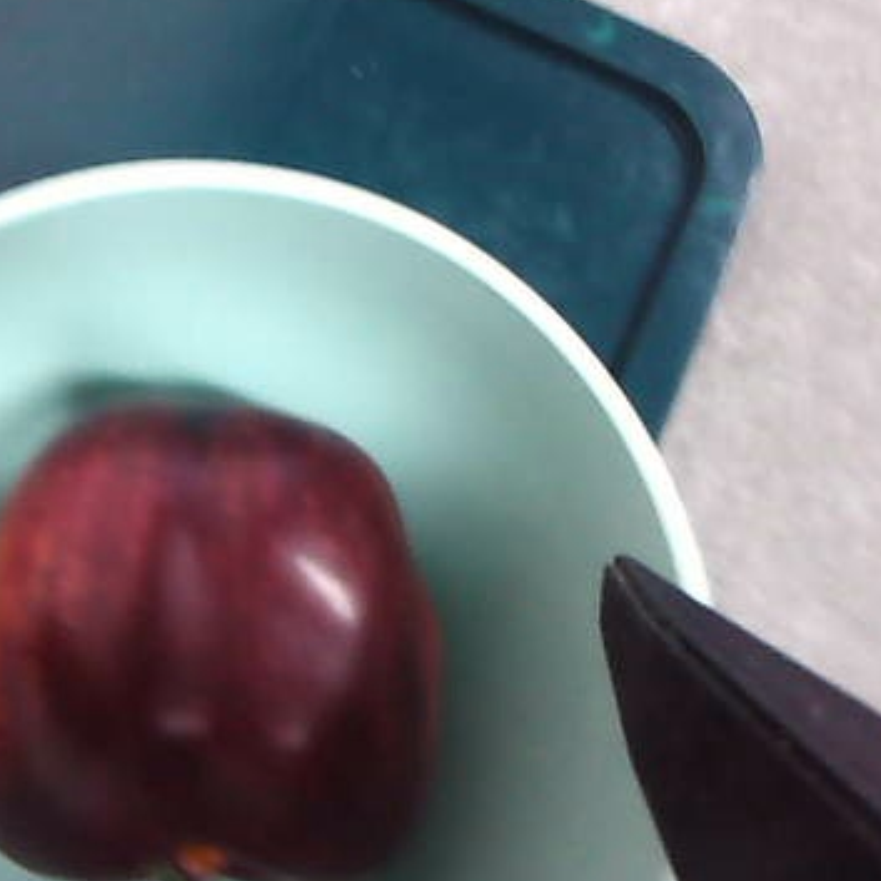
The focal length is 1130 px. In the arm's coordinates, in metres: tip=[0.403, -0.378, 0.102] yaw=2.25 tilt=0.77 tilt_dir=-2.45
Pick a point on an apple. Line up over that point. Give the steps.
Apple: at (203, 652)
Where the gripper would land: (296, 617)
Error right in the image ~ -0.011 m
Error up in the image ~ -0.004 m
Image right, in the arm's axes = (cos(yaw), sin(yaw)) = (cos(2.25), sin(2.25)) = (-0.628, 0.778)
Image up, in the arm's axes = (-sin(yaw), cos(yaw)) = (-0.778, -0.628)
Move = error right * image right + error up * image up = -0.011 * (-0.628, 0.778) + (-0.004) * (-0.778, -0.628) = (0.010, -0.006) m
New position = tip + move = (0.403, -0.378) + (0.010, -0.006) = (0.413, -0.384) m
Length of the move = sqrt(0.010**2 + (-0.006)**2) = 0.012 m
Lined up before the move (within 0.02 m)? 0.012 < 0.02, so yes
